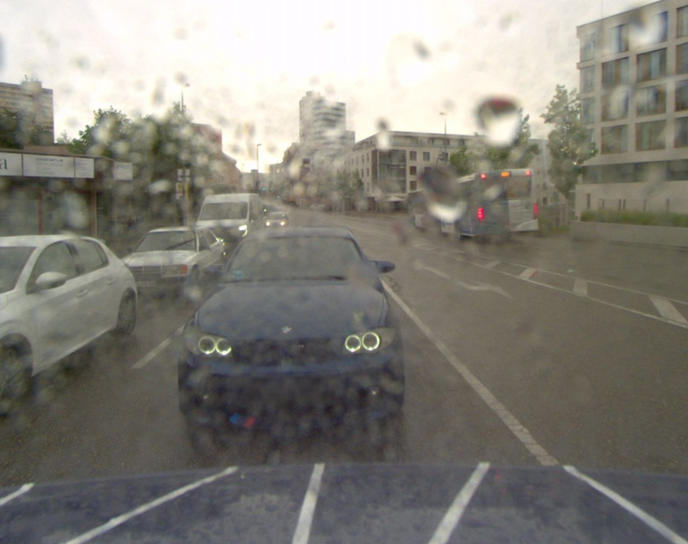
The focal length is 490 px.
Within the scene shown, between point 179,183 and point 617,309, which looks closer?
point 617,309

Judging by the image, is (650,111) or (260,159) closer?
(650,111)

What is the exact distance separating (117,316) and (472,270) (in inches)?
373

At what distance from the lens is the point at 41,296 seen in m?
4.43

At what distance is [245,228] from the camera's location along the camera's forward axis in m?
17.2

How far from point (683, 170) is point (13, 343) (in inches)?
2108

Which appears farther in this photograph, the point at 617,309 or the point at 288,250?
the point at 617,309

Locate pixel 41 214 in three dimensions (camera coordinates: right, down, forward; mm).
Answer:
(-12296, -2311, 18917)

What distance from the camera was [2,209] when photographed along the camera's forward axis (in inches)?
698

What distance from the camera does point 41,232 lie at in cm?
1903

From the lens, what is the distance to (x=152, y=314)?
9061 millimetres

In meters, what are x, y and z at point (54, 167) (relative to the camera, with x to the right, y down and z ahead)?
(-11.24, -4.04, 17.90)

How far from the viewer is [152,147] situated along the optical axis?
42138mm

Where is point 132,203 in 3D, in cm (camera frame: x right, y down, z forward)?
(-1629, -524, 3596)

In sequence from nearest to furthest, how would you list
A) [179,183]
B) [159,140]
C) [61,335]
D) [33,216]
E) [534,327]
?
[61,335]
[534,327]
[33,216]
[179,183]
[159,140]

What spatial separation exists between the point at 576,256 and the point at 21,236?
20281 mm

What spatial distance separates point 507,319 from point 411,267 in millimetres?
6570

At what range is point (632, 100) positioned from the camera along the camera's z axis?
4683 cm

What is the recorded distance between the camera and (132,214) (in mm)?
33854

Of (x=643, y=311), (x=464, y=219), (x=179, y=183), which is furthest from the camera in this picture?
(x=179, y=183)

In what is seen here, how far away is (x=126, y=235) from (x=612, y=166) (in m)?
45.8

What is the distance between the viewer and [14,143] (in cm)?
5507

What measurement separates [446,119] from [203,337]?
43.1 metres
